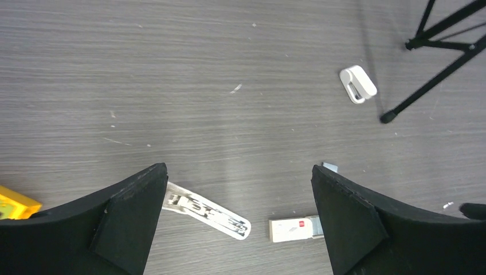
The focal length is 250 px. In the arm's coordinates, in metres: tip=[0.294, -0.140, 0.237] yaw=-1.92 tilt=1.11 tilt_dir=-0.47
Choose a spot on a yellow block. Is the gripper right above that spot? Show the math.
Yellow block: pixel (19, 206)
Where the gripper would land: (203, 183)
Offset right in the picture ≈ -0.210 m
Offset up in the picture ≈ -0.029 m
Picture right, in the arm's axes = (cos(yaw), sin(yaw)) = (cos(-1.92), sin(-1.92)) = (-0.342, -0.940)
Picture up, in the arm's axes = (-sin(yaw), cos(yaw)) = (0.940, -0.342)
Move = offset right × picture right + offset up × picture up = -0.210 × (-0.342, -0.940) + (-0.029) × (0.940, -0.342) = (0.045, 0.207) m
Goal = tip + move = (0.294, -0.140) + (0.045, 0.207) = (0.339, 0.067) m
Distance to move = √(0.045² + 0.207²) = 0.212 m
Lined up (within 0.02 m)? 0.212 ≥ 0.02, so no
